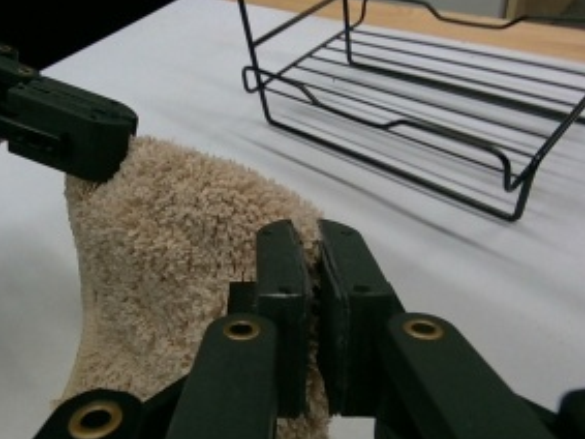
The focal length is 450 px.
What's the 3D distance the towel at <178, 237> to the point at <331, 127> (centimeters)? Answer in a sentence.
It's about 23.5 centimeters.

What's the 3D distance the point at <91, 127> to the point at <552, 404> (centimeters)? Answer in a sentence.
It's about 20.4 centimeters.

What's the 3D distance the point at <451, 123> to the point at <399, 346> (centimeters)? Answer in a sentence.
It's about 29.4 centimeters.

What's the 3D distance the point at <112, 247> to the point at <27, 108> (centimeters)? Answer in a sentence.
It's about 5.2 centimeters.

Estimate depth: the towel at <178, 237>. [centimeters] Answer in a sentence.
I'd estimate 13.5 centimeters.

Along the viewing direction, how far away is the point at <552, 404> (centimeters)? Tell me briefly.
Somewhere near 18.5 centimeters.

Checking: how far is the point at <331, 127> from my camera right now (centimeters)? Tell me briefly.
34.8 centimeters or so.

